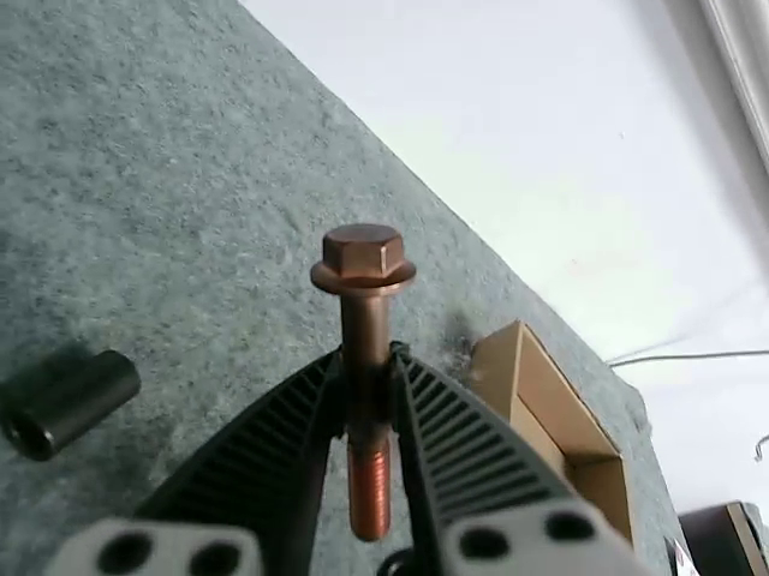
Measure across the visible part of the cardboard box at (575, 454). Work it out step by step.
Actual size ≈ 16.0 cm
Endpoints: (485, 338), (631, 527)
Size in pixels = sqrt((631 - 485)^2 + (527 - 338)^2) = 239 px
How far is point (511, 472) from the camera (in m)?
0.081
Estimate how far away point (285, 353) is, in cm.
24.1
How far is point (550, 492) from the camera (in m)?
0.077
